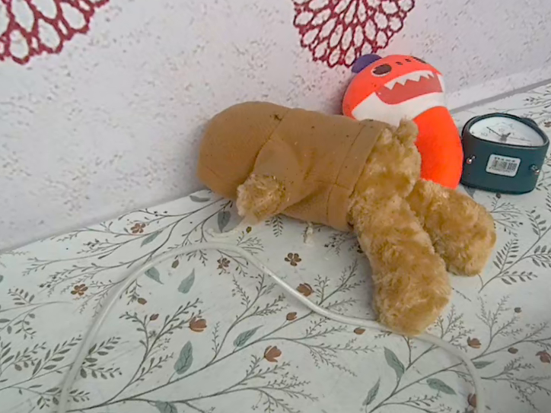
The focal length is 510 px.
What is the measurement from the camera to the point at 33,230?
0.565m

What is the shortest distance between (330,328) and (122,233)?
249mm

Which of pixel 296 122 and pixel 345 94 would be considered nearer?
pixel 296 122

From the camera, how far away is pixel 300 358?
16.99 inches

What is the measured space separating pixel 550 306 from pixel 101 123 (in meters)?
0.466

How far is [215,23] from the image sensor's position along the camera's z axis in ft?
1.743

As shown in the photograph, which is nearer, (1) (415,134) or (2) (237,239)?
(1) (415,134)

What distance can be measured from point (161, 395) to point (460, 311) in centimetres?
27.1

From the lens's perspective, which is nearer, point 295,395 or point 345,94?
point 295,395

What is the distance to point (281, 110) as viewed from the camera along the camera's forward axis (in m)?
0.526

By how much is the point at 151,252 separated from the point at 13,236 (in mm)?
162

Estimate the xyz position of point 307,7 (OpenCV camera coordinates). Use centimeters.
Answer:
(3.3, -20.0, 56.5)

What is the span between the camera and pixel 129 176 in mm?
584

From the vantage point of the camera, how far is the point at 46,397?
41.2 cm

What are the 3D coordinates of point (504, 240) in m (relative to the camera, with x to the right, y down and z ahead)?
(0.231, 0.034, 0.521)

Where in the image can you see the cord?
[62,407]

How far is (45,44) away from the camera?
47.3 centimetres

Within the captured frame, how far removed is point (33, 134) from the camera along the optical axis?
1.676ft
